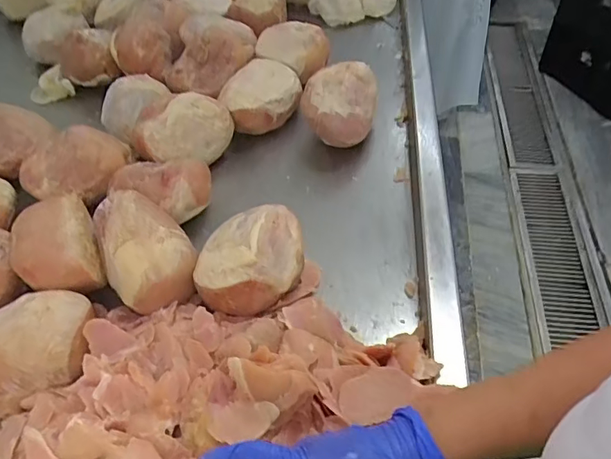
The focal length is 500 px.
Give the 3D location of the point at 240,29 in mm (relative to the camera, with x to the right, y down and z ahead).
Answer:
(-134, -408, 1027)

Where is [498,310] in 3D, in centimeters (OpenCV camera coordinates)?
(58.6, 24.7, 152.6)

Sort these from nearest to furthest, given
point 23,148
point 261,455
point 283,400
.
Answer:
point 261,455 → point 283,400 → point 23,148

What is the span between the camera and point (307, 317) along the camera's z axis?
0.578m

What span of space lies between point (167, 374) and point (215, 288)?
104mm

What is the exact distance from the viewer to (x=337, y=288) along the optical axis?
63.4 centimetres

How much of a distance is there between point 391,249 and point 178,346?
1.032 ft

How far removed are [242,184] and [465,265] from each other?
104.5cm

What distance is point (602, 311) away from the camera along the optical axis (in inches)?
59.20

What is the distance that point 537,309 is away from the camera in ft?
5.053

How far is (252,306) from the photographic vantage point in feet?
1.885

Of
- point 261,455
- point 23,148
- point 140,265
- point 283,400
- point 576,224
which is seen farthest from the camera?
point 576,224

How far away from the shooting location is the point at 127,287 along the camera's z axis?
582 mm

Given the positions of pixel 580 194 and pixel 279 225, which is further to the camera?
pixel 580 194

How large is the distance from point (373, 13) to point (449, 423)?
1.068 m

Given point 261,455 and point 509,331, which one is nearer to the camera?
point 261,455

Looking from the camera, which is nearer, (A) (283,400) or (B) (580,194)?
(A) (283,400)

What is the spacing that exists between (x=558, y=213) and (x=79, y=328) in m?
1.724

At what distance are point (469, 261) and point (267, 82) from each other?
1033mm

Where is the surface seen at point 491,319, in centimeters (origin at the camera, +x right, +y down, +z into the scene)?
(55.8, 26.9, 150.7)

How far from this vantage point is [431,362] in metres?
0.505

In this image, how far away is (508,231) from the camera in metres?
1.772

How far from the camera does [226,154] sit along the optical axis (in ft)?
2.866
